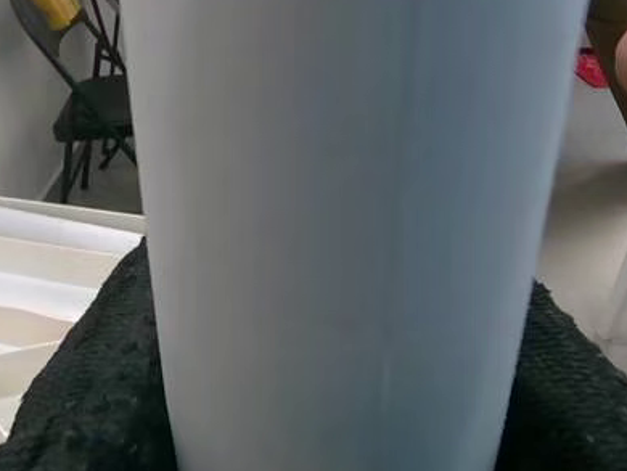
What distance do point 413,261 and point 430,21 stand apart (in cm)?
2.4

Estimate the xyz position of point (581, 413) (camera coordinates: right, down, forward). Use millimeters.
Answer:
(25, 16, 64)

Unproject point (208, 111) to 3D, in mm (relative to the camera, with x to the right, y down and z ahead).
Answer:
(-11, -12, 64)

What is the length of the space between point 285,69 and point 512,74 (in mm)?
21

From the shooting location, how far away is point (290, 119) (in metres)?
0.063

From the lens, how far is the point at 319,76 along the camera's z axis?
0.061m

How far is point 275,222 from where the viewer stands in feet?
0.219

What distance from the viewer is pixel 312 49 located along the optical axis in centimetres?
5.9

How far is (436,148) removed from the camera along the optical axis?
64 mm

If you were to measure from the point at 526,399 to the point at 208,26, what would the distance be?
47mm

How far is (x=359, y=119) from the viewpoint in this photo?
62 millimetres

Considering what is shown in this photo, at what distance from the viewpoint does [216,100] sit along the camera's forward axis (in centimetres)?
6.3

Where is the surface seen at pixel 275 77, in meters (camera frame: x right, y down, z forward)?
(-0.004, -0.015, 0.061)

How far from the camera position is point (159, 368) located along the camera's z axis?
0.062 meters

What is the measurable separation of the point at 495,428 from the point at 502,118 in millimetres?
29

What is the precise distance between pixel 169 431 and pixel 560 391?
37 millimetres

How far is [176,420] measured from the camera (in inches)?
2.43

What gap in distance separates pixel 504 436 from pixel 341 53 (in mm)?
39
